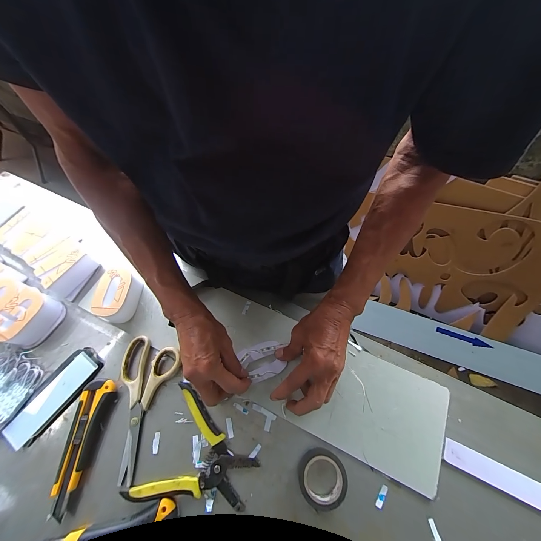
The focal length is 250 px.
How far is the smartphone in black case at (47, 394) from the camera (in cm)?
37.6
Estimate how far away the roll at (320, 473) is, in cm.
31.9
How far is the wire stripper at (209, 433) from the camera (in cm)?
33.5
